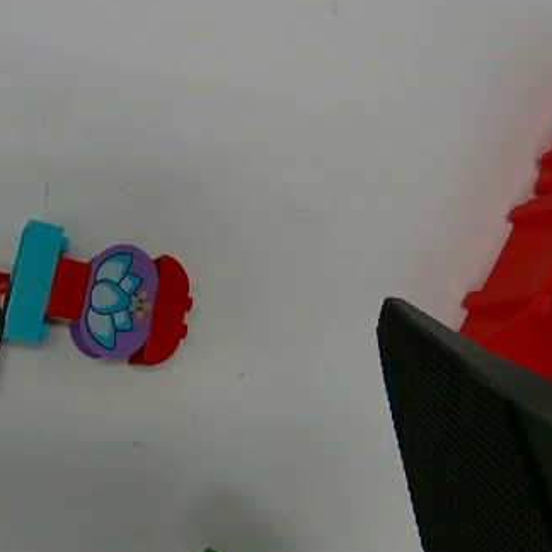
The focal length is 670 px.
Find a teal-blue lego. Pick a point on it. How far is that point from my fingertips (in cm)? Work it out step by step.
Where the fingertips would meet: pixel (185, 307), depth ≈ 14.9 cm
Teal-blue lego: pixel (41, 244), depth ≈ 35.5 cm
Ahead = object depth − fingertip depth = 35.5 − 14.9 = 20.6 cm
Right of the fingertips ≈ -8.5 cm
Down from the fingertips ≈ -0.9 cm
Total distance = √(ahead² + right² + down²) = √(20.6² + (-8.5)² + (-0.9)²) = 22.3 cm
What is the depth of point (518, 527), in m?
0.084
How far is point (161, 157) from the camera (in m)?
0.426
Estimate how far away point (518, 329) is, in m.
0.433
